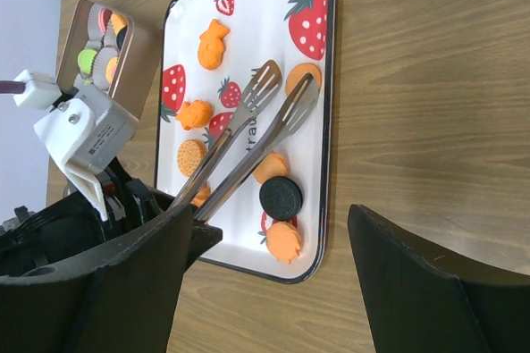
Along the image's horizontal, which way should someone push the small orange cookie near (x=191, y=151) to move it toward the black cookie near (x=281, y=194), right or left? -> Right.
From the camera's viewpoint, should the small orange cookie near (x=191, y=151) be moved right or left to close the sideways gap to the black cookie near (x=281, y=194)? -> Right.
